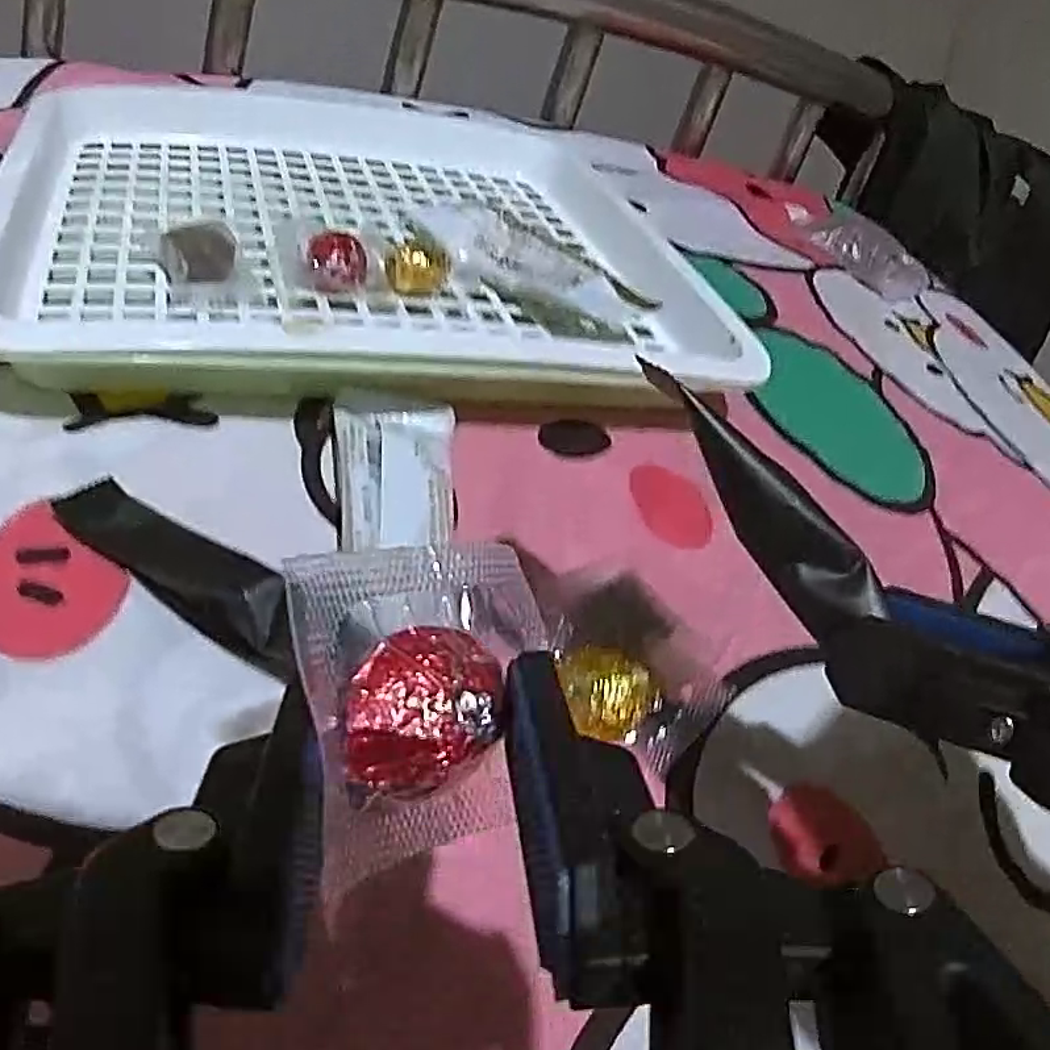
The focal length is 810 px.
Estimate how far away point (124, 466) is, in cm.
23.5
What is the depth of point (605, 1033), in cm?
14.4
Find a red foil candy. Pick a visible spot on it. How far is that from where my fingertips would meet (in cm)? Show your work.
Where the fingertips would meet: at (417, 680), depth: about 13.1 cm
Red foil candy: at (420, 699), depth: about 11.2 cm
Forward = object depth - fingertip depth = 11.2 - 13.1 = -1.9 cm
Right of the fingertips: about 0.0 cm
Down from the fingertips: about -0.2 cm
Total distance = sqrt(forward^2 + right^2 + down^2) = sqrt((-1.9)^2 + 0.0^2 + (-0.2)^2) = 1.9 cm
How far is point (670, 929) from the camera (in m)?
0.07
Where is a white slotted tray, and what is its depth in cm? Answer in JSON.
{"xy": [54, 288], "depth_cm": 27.6}
